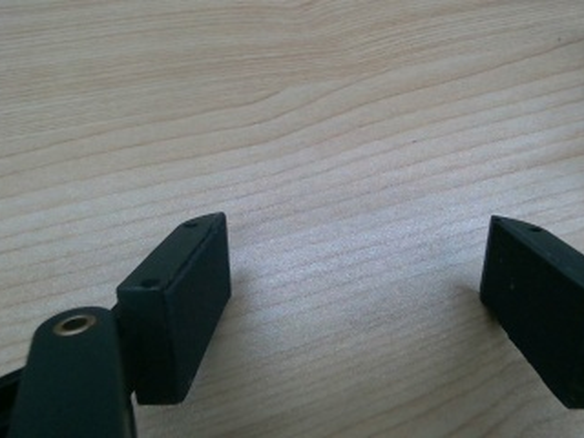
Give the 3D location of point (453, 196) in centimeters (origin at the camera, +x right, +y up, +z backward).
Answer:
(5.0, 0.7, -12.0)

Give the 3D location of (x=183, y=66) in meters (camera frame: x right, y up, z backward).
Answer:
(-0.040, 0.057, -0.150)

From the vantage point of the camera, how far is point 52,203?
12.3 centimetres

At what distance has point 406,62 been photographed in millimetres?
148

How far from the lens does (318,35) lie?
0.515 ft

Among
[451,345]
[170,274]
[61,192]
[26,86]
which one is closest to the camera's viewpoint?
[170,274]

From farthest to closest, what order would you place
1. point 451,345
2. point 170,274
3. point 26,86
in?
point 26,86, point 451,345, point 170,274

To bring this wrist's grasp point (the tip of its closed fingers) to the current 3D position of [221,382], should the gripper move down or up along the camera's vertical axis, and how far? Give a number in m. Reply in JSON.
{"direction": "down", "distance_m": 0.033}

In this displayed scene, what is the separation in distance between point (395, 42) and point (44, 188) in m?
0.135

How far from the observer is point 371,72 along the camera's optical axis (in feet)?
0.481

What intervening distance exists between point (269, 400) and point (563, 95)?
144 millimetres

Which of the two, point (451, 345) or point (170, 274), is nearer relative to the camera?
point (170, 274)

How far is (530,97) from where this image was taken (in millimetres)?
138

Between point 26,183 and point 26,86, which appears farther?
point 26,86

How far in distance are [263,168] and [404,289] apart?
57 millimetres

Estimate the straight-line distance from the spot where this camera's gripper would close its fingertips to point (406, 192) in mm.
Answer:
25

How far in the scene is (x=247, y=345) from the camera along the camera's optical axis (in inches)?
3.98

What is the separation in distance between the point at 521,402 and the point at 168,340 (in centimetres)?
8.3

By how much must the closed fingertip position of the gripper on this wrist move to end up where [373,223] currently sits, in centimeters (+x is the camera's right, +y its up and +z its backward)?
(0.6, 0.5, -0.5)

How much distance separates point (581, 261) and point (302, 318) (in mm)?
64

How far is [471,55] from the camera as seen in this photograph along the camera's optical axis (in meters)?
0.149

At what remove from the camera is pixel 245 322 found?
0.341 ft

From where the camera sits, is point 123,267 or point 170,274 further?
point 123,267

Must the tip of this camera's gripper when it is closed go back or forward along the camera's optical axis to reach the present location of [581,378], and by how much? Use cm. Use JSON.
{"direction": "back", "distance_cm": 4.8}

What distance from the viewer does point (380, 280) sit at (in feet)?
0.354

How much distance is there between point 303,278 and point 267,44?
97 millimetres

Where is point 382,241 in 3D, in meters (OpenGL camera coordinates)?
(0.026, -0.007, -0.113)
